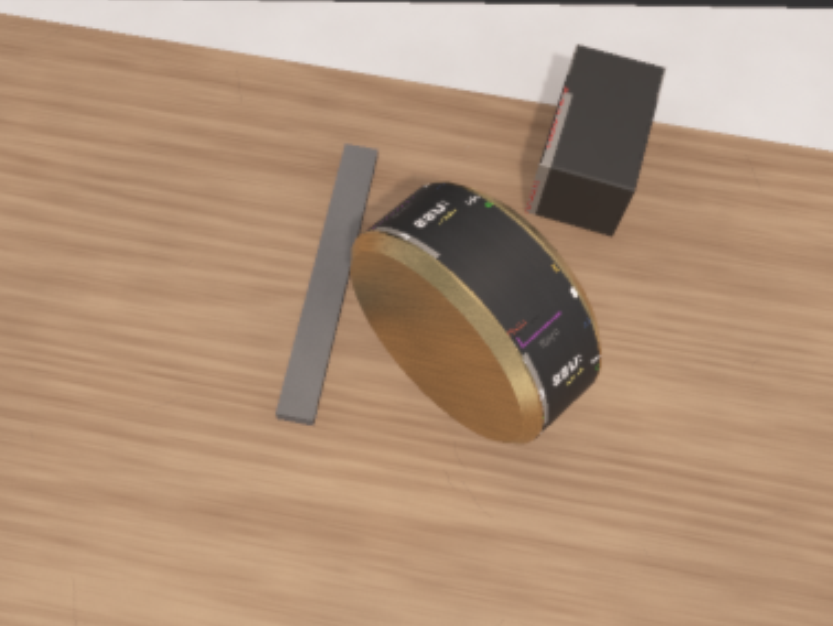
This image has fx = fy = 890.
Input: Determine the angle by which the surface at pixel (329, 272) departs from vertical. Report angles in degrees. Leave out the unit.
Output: 90
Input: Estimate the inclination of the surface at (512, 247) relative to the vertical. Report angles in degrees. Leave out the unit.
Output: 85
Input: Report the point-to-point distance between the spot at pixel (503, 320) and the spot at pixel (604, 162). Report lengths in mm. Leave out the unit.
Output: 112
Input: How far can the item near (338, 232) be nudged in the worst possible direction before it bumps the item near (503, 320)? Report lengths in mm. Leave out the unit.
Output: 15
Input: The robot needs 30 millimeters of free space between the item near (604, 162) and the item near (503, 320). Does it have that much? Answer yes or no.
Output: Yes.
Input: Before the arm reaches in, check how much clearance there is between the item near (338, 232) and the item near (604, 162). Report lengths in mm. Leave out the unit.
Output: 62
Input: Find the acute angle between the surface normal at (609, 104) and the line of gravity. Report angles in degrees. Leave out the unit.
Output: 0
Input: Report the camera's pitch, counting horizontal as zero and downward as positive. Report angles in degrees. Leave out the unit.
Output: 63
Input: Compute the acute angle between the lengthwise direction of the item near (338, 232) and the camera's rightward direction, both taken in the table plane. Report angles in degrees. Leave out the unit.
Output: 80
